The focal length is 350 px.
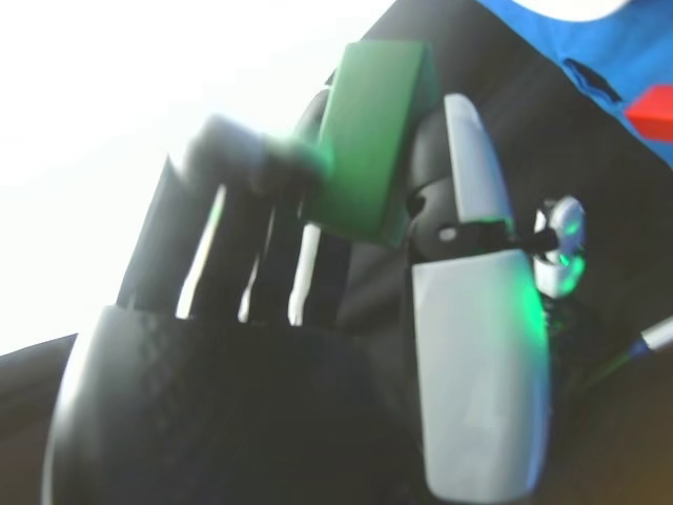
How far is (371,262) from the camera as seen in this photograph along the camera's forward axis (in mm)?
769

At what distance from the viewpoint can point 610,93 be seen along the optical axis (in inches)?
12.36

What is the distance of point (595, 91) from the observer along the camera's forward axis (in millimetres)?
320

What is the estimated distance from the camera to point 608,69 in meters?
0.280

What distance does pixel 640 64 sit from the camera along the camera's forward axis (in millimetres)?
245
